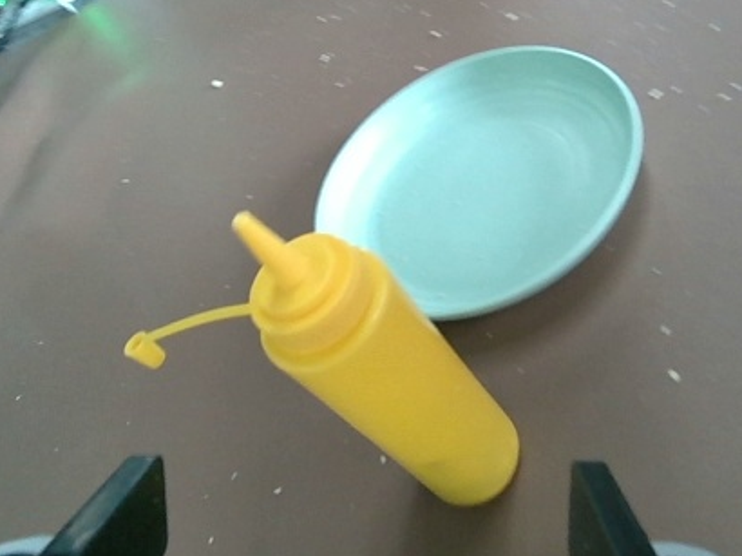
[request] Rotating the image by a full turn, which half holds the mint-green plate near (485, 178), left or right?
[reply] right
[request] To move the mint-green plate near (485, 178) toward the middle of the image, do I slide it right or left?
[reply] left
